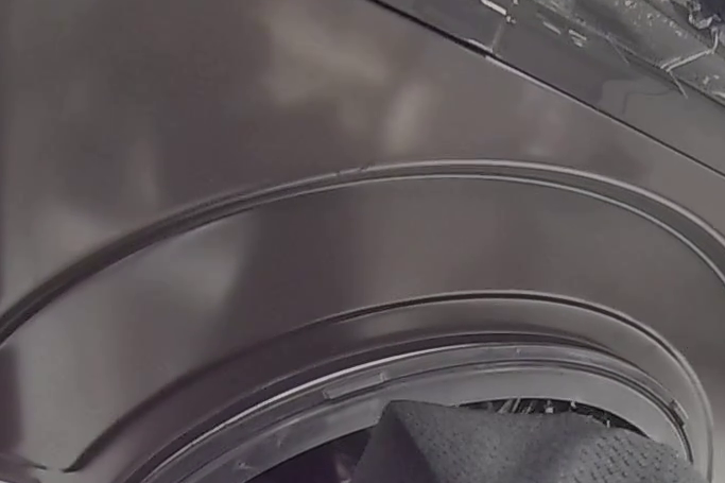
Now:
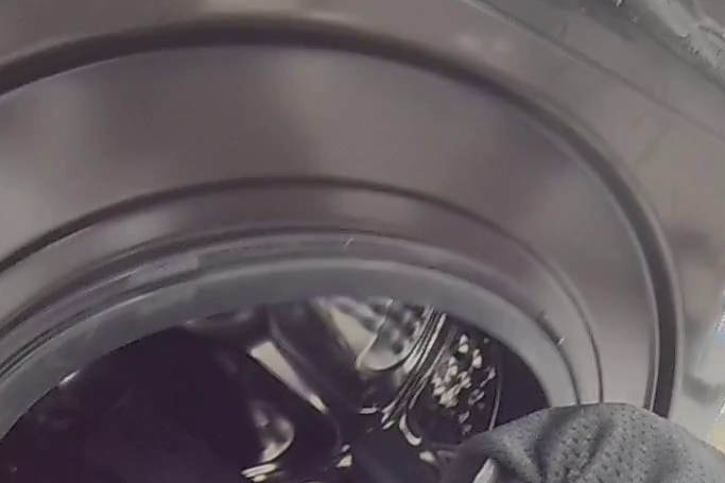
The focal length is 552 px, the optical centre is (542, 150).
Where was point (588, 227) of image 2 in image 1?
[713, 323]
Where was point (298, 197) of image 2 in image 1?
[471, 314]
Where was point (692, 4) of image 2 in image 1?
out of view
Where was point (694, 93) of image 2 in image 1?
out of view
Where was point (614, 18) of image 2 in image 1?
out of view
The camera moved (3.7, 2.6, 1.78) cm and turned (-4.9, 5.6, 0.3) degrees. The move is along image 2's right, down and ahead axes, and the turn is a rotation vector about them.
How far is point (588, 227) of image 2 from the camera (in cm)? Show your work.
Same point in image 1: (713, 323)
Lens distortion: too large to triangulate
Depth by eye: about 25.3 cm
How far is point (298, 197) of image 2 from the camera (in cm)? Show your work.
Same point in image 1: (471, 314)
Lens distortion: too large to triangulate
Depth by eye: about 17.3 cm
